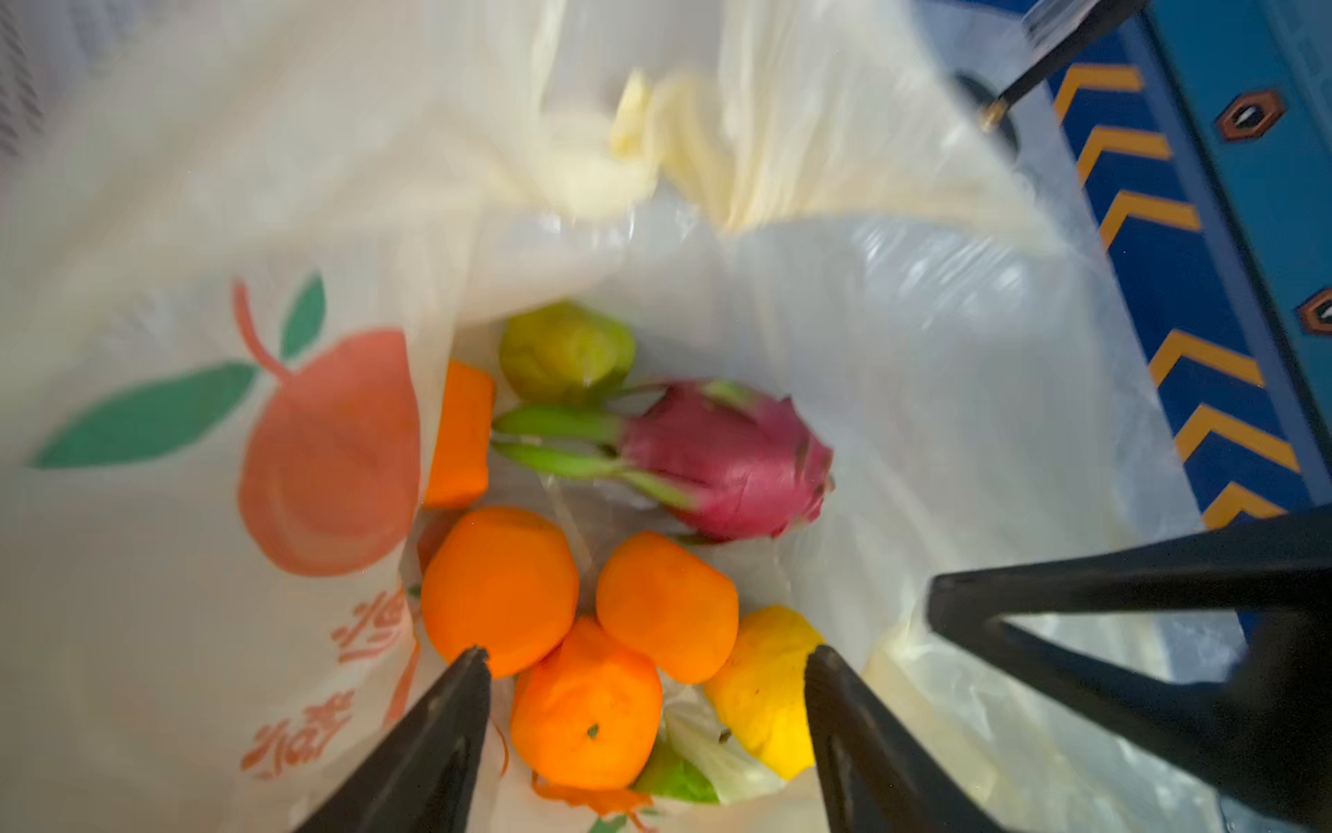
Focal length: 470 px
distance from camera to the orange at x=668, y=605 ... 235 mm.
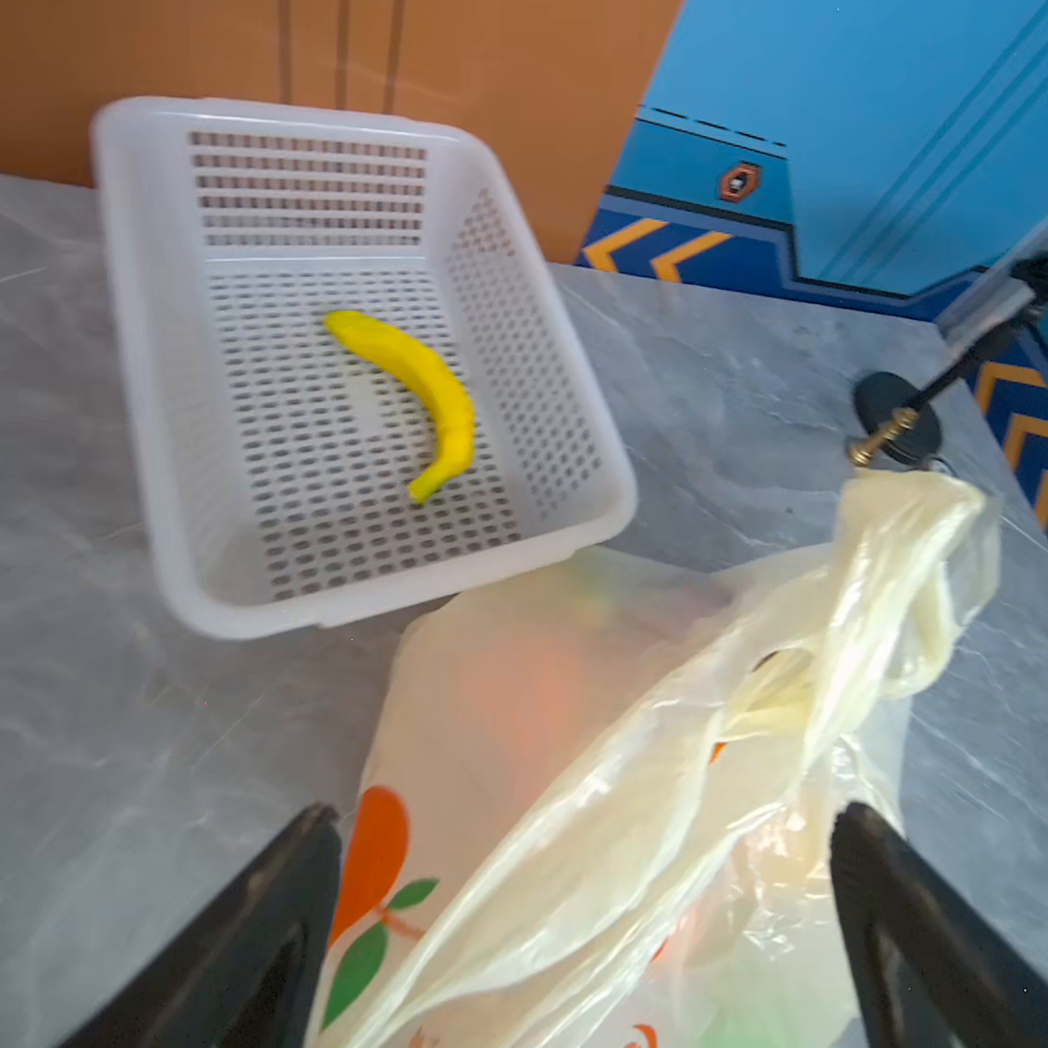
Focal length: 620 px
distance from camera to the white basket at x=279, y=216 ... 480 mm.
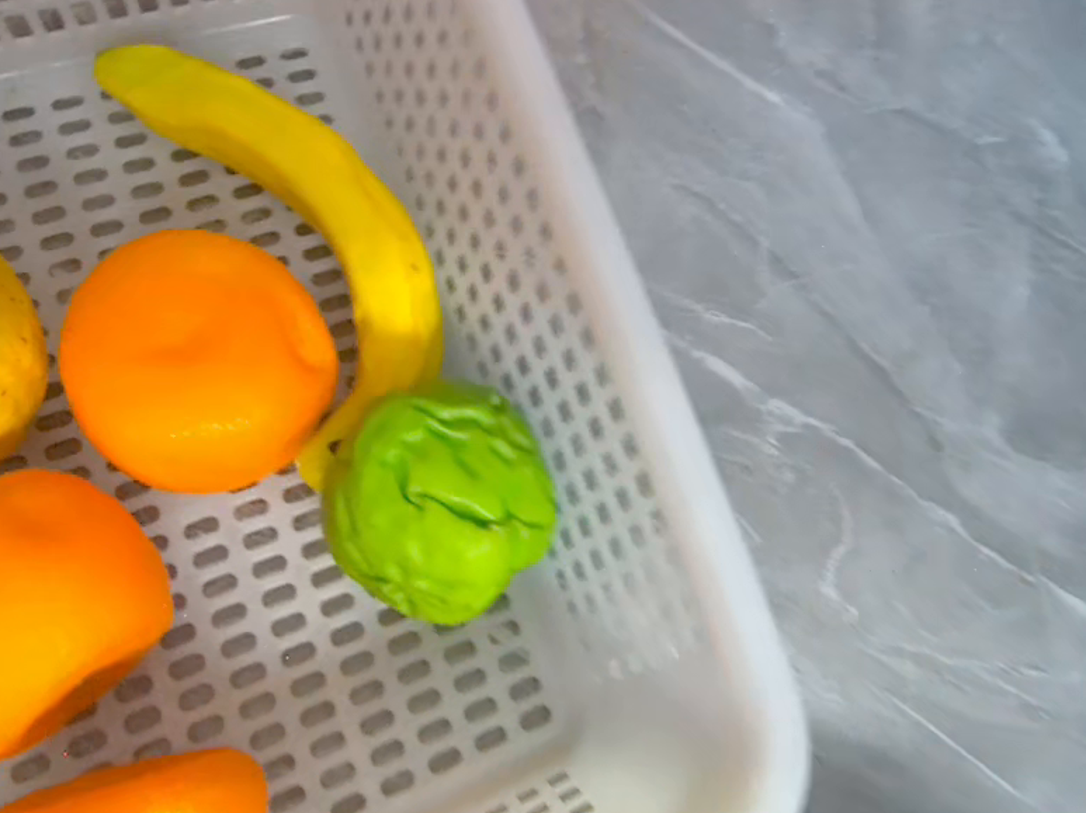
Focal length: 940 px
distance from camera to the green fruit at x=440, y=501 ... 264 mm.
